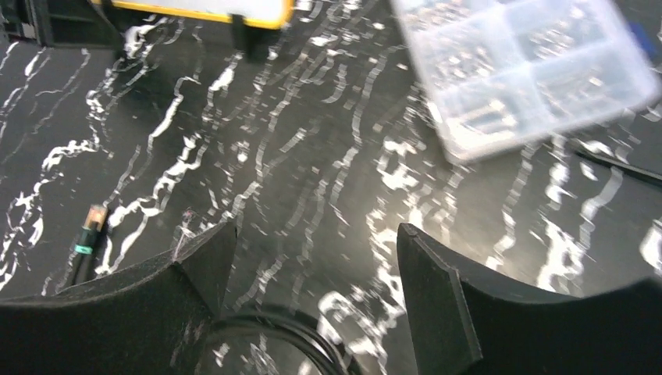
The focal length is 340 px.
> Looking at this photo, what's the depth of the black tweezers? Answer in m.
0.249 m
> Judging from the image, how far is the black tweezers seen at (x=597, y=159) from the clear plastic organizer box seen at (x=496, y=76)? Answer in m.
0.101 m
